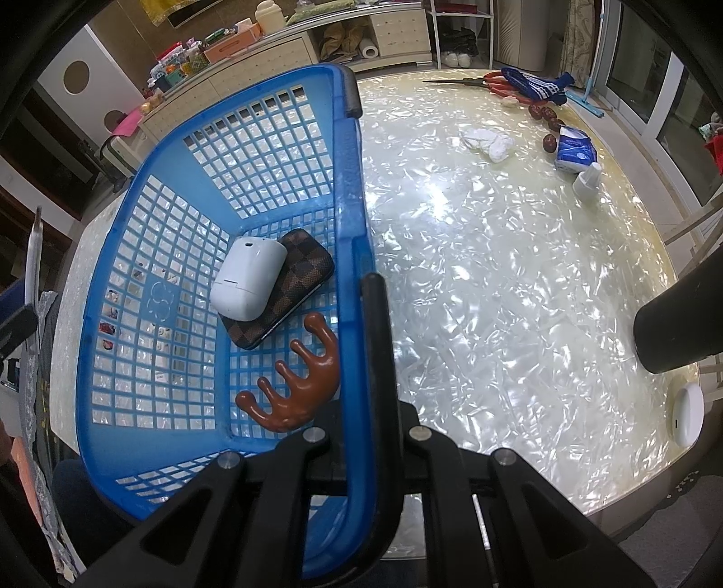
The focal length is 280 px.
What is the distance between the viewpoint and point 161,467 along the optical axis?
0.13m

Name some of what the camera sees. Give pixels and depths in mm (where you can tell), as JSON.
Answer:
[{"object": "blue sock", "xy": [538, 88]}, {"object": "white case", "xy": [249, 281], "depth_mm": 193}, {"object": "blue tissue pack", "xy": [576, 152], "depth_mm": 196}, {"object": "white bottle", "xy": [588, 179]}, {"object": "brown comb-like massager", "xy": [298, 385], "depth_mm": 188}, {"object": "checkered brown wallet", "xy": [289, 294], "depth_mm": 211}]

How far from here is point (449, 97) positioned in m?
0.29

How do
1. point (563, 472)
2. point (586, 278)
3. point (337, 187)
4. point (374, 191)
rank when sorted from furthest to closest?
1. point (374, 191)
2. point (586, 278)
3. point (563, 472)
4. point (337, 187)

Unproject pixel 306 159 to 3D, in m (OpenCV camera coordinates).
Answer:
(-0.049, -0.126, 0.207)

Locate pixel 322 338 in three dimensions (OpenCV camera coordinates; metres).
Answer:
(-0.030, 0.021, 0.198)

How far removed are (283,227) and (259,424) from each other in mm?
185

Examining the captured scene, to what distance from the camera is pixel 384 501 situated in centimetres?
5.5

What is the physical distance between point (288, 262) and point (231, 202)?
10.2 cm

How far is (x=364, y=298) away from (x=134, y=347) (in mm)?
175

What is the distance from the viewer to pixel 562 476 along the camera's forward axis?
0.464ft

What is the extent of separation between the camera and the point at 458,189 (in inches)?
9.38

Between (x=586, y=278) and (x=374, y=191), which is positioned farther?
(x=374, y=191)

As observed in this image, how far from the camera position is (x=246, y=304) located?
19.1cm

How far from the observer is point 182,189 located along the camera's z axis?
191 mm

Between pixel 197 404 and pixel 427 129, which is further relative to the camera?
pixel 427 129

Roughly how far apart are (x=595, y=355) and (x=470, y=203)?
0.17 m

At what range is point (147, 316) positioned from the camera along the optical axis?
6.16 inches
